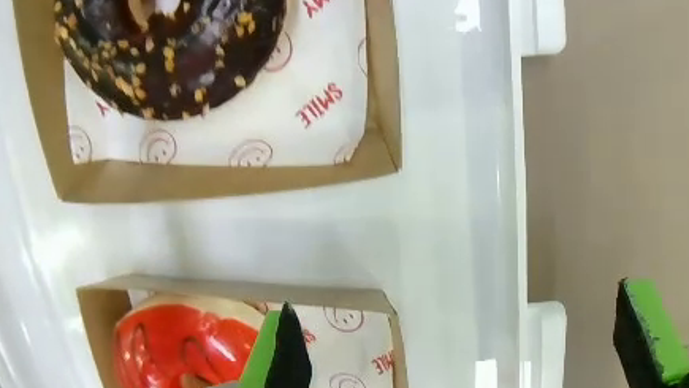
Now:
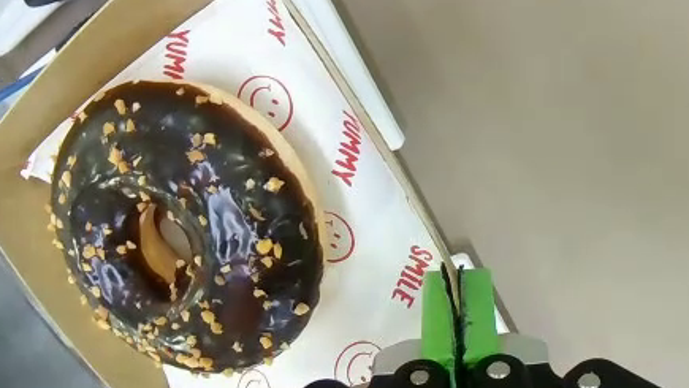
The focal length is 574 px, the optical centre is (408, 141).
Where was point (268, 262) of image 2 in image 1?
moved
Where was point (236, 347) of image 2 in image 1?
moved
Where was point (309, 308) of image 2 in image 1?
moved
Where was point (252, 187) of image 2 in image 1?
moved
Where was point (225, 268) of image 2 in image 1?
moved
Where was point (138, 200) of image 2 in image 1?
moved
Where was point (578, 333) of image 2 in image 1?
out of view
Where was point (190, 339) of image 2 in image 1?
moved
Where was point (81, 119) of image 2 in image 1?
moved
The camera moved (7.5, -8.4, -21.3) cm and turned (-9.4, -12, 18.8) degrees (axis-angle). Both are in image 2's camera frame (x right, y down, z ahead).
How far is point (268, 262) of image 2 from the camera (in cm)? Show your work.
In image 1: it moved, so can't triangulate
Depth ≈ 13.6 cm
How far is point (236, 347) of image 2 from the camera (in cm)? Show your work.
In image 1: it moved, so can't triangulate
Depth ≈ 14.5 cm
